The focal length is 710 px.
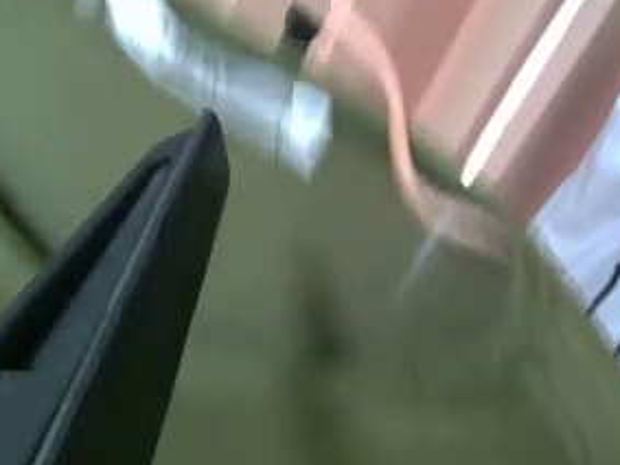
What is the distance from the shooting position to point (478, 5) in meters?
0.675

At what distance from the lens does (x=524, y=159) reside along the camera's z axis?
0.721m

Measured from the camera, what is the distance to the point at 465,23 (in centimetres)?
69.2

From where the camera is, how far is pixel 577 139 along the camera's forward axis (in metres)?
0.677
